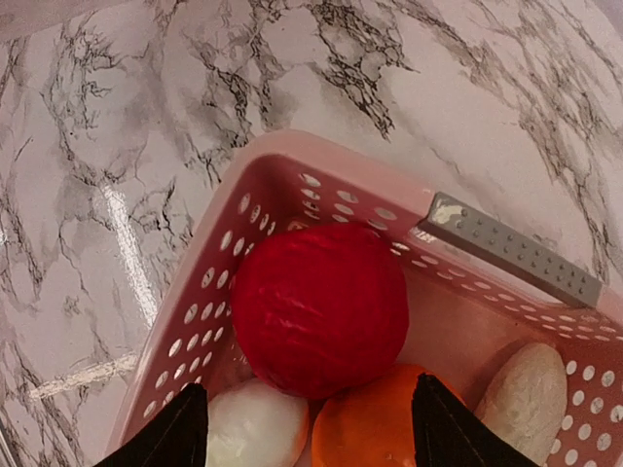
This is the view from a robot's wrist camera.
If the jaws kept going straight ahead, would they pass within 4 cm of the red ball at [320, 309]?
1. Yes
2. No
1

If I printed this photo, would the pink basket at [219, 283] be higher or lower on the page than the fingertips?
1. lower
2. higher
2

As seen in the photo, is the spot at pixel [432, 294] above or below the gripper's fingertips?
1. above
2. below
1

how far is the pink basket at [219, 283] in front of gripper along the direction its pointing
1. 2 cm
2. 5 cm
2

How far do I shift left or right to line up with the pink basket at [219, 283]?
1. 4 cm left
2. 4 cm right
1

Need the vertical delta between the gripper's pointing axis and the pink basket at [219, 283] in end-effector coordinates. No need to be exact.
1 cm up.

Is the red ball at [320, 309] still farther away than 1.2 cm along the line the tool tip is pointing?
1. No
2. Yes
2

